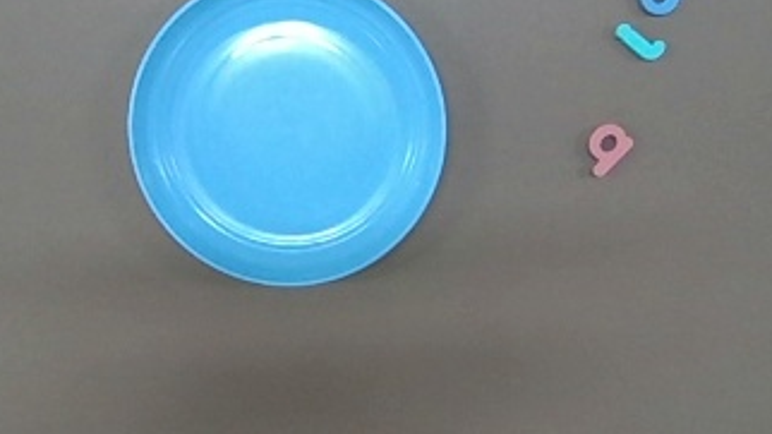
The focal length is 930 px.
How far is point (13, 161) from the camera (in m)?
0.607
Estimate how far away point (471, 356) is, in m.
0.629
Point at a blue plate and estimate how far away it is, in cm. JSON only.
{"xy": [288, 125], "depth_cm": 59.8}
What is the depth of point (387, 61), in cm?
58.5
